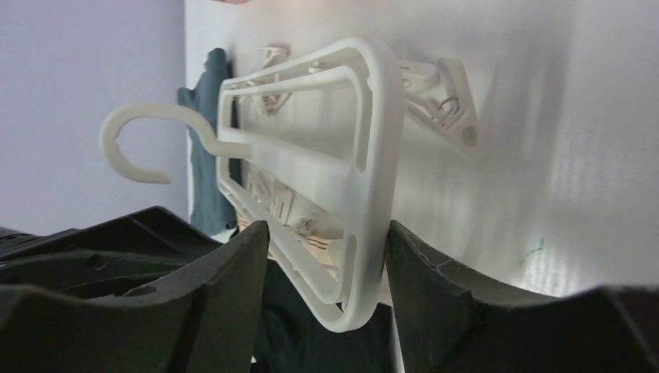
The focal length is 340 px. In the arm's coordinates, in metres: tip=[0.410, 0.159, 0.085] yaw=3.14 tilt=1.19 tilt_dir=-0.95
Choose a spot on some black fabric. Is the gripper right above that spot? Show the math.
Black fabric: pixel (298, 347)
Spot straight below the gripper: (435, 213)
Offset right in the image ≈ -0.163 m
Offset up in the image ≈ -0.149 m
Image right, in the arm's axes = (cos(yaw), sin(yaw)) = (cos(3.14), sin(3.14)) = (-1.000, 0.002)
Image up, in the arm's axes = (-sin(yaw), cos(yaw)) = (-0.002, -1.000)
Move = offset right × image right + offset up × image up = -0.163 × (-1.000, 0.002) + (-0.149) × (-0.002, -1.000) = (0.163, 0.149) m
Goal = tip + move = (0.410, 0.159) + (0.163, 0.149) = (0.573, 0.308) m
Length of the move = √(0.163² + 0.149²) = 0.221 m
Lined up (within 0.02 m)? 0.221 ≥ 0.02, so no
